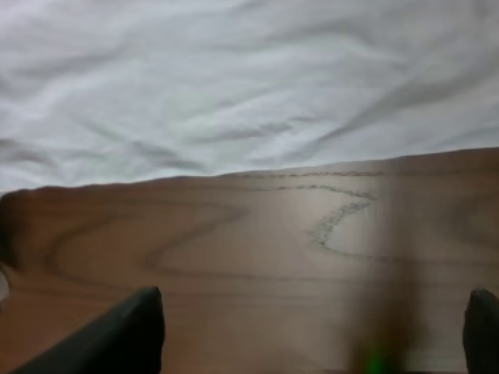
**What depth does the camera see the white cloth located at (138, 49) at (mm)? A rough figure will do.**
The camera depth at the white cloth located at (138, 49) is 269 mm.

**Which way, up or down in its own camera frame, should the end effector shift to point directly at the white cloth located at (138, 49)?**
To point right at the white cloth located at (138, 49), the image-frame shift for the gripper is up.

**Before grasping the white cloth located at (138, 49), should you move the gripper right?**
No

